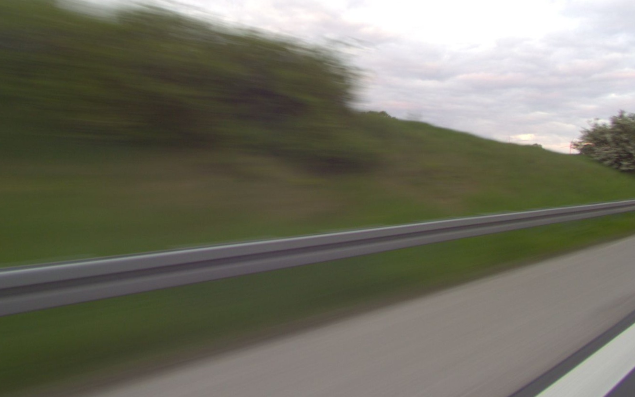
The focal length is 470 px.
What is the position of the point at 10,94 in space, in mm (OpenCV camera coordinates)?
(-5920, -1927, 8714)

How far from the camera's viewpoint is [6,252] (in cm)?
545

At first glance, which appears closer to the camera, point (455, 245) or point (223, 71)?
point (455, 245)

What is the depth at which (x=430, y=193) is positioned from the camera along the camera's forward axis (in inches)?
552

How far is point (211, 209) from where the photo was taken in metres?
8.87

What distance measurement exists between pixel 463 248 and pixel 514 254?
964mm

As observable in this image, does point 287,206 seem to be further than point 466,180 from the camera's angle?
No

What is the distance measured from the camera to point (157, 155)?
32.0 ft

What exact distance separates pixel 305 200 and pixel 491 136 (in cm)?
1949

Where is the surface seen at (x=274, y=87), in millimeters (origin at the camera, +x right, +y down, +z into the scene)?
(-1200, -2942, 12848)

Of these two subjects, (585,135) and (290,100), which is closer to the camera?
(290,100)

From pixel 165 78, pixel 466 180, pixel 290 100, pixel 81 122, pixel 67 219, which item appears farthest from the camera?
pixel 466 180

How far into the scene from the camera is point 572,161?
28.7m

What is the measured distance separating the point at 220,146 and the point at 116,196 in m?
3.40

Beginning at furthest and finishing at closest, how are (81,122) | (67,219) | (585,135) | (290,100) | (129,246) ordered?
(585,135)
(290,100)
(81,122)
(67,219)
(129,246)

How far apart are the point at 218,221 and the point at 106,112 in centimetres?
362

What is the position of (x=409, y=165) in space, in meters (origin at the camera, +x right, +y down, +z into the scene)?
(3.02, -1.07, 15.86)

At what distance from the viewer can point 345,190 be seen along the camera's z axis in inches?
484

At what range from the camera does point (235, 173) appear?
10778 millimetres

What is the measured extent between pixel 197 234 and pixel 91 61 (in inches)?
194

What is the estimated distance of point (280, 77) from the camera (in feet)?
43.3

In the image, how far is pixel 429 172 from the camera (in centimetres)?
1620

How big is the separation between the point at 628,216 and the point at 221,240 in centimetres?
1261
